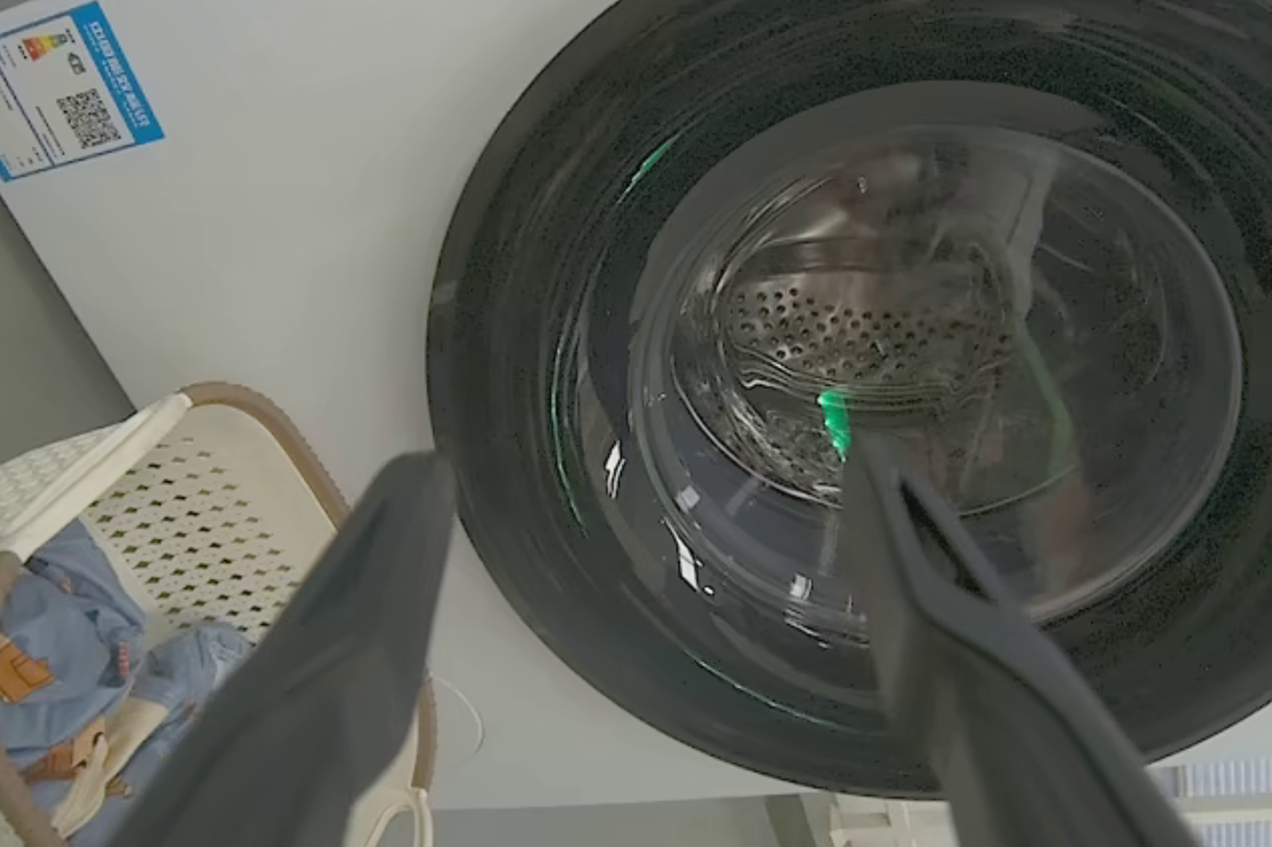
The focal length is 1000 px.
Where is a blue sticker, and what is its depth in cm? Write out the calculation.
Pixel: (45, 85)
Endpoints: (22, 26), (72, 162)
Size in the image = √((72 − 22)² + (162 − 26)²) = 145 px
Real size ≈ 6.5 cm
Depth = focal length × real size / size in the image = 1000 × 6.5 / 145 = 44.8 cm
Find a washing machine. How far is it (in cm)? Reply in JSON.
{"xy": [1065, 85], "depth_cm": 39.7}
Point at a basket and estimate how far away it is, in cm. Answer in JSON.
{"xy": [198, 487], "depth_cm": 51.9}
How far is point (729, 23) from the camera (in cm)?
37.5
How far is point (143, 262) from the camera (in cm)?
49.6
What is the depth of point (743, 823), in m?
1.573
